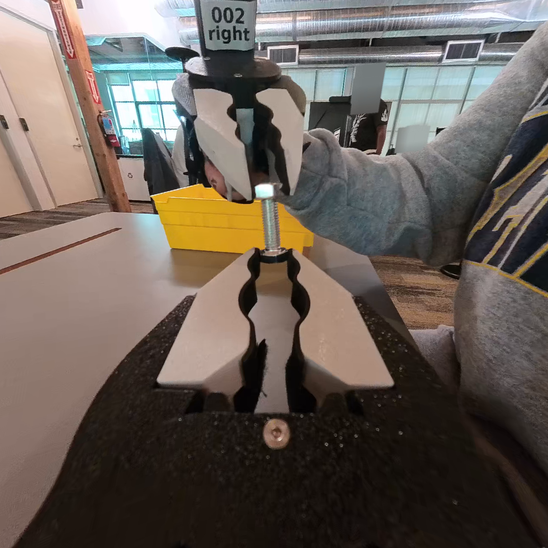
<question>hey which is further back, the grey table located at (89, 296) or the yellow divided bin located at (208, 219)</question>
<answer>yellow divided bin</answer>
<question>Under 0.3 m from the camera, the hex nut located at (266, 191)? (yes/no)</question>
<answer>Yes</answer>
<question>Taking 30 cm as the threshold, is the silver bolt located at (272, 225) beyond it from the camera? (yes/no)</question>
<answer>No</answer>
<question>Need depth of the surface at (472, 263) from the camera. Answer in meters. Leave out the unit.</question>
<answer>0.232</answer>
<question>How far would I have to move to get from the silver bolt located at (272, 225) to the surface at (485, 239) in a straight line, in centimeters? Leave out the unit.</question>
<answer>22.4</answer>
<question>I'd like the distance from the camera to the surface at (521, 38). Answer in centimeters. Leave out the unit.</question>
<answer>426.3</answer>
